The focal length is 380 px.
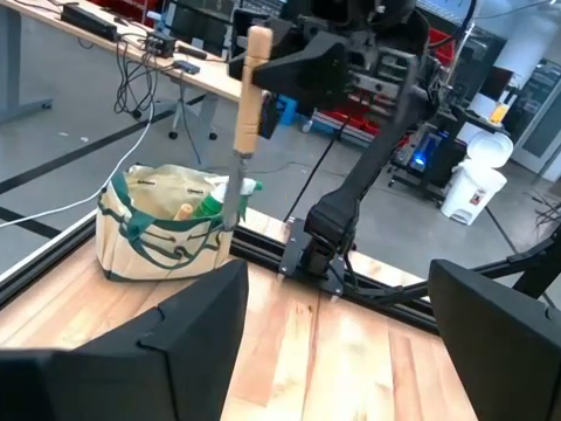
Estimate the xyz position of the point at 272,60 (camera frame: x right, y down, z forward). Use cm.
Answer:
(-0.6, -12.1, 30.7)

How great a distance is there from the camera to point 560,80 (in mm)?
4592

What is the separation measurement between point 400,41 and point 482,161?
11.871 feet

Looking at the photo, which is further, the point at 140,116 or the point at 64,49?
the point at 64,49

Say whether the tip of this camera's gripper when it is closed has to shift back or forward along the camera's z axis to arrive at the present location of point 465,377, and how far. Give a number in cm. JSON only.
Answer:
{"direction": "back", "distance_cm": 2.5}

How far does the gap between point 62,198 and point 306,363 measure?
188.7 cm

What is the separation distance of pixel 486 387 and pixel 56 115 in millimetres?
3182

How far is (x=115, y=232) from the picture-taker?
52.0cm

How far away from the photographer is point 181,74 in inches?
72.52

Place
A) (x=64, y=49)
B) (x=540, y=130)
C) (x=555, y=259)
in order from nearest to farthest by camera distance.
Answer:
(x=555, y=259)
(x=64, y=49)
(x=540, y=130)

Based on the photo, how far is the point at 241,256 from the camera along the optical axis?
71.2 cm

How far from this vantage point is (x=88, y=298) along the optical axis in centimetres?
52.5

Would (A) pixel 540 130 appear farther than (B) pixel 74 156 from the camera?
Yes

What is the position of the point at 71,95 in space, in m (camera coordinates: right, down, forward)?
(-1.635, -0.906, 3.085)

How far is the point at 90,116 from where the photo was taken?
2.904 meters

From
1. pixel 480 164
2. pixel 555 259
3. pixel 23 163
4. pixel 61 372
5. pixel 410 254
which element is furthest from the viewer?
pixel 480 164

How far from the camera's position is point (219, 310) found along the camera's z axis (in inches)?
3.26

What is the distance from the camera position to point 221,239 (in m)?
0.591

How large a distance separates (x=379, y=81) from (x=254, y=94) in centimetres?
9.8

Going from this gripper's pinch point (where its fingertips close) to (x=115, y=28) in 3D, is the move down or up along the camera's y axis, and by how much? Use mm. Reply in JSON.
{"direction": "up", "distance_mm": 899}

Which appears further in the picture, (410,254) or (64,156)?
(410,254)

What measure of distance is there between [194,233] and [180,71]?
1.539 meters

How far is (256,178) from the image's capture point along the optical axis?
3037 millimetres

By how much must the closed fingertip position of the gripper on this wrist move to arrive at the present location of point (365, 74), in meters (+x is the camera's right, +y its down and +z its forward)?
(0.051, -0.130, 0.195)

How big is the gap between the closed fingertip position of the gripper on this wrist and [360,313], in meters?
0.619

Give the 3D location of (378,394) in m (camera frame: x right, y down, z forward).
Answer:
(0.145, 0.272, 0.545)

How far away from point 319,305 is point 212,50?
8.378 ft
